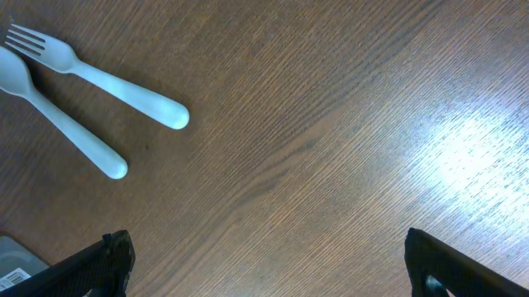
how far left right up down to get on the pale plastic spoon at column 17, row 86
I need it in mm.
left 212 mm, up 24 mm
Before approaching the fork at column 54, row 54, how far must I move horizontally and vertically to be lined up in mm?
left 176 mm, up 50 mm
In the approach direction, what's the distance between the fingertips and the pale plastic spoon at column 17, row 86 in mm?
157 mm
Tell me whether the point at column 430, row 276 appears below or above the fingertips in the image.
below
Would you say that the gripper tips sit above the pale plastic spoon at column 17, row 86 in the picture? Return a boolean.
false
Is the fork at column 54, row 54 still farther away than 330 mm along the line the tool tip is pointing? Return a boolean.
false
